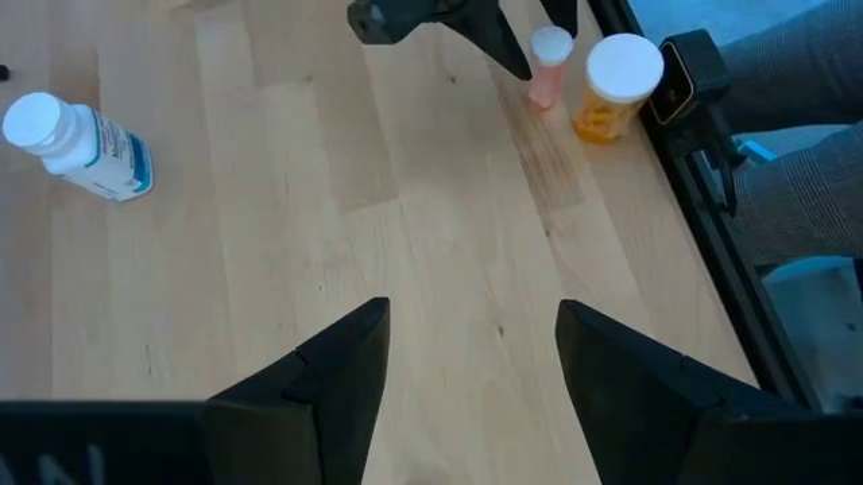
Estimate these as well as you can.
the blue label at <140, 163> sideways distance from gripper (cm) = left: 24.5
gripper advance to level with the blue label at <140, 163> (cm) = 24.7
